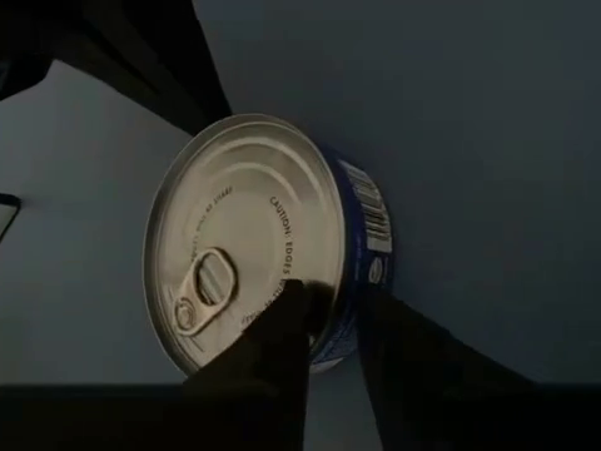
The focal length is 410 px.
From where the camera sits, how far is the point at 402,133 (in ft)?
0.43

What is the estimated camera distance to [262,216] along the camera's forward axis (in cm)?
11.7

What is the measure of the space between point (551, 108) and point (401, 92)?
4.5 centimetres

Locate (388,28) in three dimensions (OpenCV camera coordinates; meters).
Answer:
(0.030, -0.068, 0.139)

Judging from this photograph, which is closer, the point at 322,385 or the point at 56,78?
the point at 322,385

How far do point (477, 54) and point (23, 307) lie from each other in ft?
1.06

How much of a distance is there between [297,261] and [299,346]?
38 millimetres

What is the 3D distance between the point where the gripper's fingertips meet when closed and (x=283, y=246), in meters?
0.02

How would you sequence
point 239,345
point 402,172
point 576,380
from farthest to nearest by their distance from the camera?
point 402,172, point 576,380, point 239,345

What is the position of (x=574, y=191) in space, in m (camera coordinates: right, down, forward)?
(0.069, -0.009, 0.101)

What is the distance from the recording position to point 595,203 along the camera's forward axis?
9.8 centimetres

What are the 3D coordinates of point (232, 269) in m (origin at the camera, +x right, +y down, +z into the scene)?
(-0.020, 0.013, 0.120)

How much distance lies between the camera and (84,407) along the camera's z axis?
0.04 m

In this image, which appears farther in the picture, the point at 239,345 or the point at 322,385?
the point at 322,385

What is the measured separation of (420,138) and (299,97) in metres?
0.05

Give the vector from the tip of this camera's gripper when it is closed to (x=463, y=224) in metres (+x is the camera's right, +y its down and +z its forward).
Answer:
(0.036, -0.020, 0.007)

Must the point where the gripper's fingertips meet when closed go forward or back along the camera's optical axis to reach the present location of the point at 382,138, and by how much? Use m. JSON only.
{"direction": "forward", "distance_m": 0.026}

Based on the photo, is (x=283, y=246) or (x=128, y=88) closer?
(x=283, y=246)

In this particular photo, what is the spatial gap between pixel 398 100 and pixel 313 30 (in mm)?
51

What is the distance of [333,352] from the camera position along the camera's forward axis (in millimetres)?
114

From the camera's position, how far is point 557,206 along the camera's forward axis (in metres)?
0.10

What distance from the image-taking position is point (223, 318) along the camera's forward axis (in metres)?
0.12

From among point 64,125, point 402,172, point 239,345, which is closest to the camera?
point 239,345

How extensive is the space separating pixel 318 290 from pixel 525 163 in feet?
0.21

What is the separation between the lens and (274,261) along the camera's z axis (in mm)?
113

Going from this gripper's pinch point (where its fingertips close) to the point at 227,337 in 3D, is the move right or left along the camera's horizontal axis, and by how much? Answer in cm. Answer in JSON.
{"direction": "left", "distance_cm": 3.3}

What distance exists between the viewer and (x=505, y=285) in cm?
10.8
